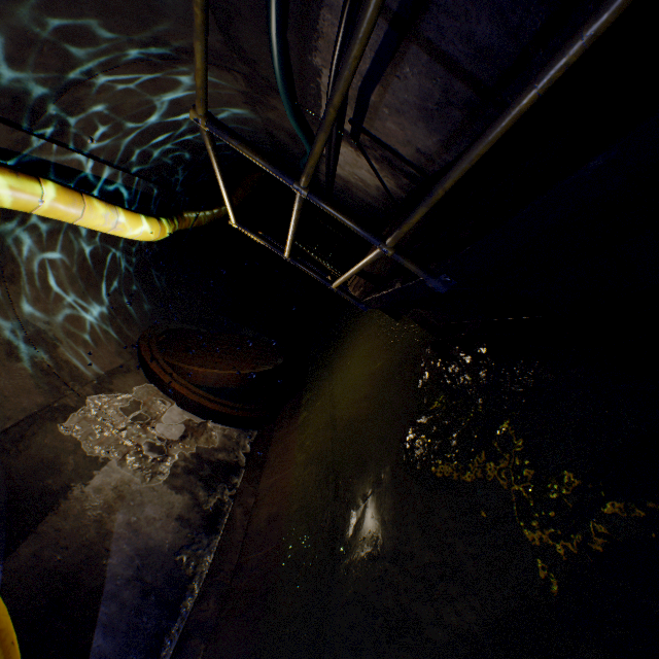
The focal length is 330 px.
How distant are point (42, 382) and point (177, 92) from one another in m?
3.96

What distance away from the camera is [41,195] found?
3.45 meters

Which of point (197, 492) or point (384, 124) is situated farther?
point (197, 492)

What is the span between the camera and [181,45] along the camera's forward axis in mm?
3223

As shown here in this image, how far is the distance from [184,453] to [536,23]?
17.7 ft

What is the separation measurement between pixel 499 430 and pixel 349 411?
2726mm

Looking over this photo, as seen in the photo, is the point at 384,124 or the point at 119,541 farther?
the point at 119,541

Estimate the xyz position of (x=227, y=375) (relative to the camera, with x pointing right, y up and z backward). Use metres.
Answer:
(-1.76, -0.79, -5.67)

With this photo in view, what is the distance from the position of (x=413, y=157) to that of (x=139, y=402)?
4894 millimetres

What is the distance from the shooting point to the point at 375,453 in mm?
3238

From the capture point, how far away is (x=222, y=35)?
2.90 meters

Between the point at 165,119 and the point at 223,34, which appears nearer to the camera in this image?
the point at 223,34

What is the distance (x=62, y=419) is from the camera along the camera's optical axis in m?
3.89

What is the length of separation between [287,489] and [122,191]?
5281 mm

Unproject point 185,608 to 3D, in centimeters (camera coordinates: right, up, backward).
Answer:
(-138, -268, -318)

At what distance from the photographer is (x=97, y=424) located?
4152 millimetres

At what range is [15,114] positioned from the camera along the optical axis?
335 centimetres

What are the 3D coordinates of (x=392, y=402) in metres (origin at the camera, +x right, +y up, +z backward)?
(0.68, -0.78, -3.54)

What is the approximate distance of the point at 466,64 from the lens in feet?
6.54

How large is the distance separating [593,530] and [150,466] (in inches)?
174

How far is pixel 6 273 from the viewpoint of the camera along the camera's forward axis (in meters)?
3.98

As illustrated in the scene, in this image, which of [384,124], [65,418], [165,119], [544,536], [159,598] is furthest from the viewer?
[165,119]

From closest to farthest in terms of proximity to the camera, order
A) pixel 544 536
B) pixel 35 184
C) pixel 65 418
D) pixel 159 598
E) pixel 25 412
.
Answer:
1. pixel 544 536
2. pixel 159 598
3. pixel 35 184
4. pixel 25 412
5. pixel 65 418
